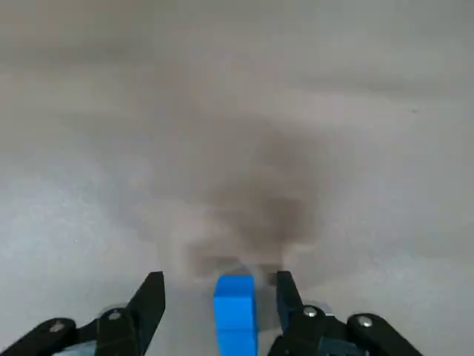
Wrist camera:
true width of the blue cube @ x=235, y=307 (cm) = 2.0
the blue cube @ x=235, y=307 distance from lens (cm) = 13.7
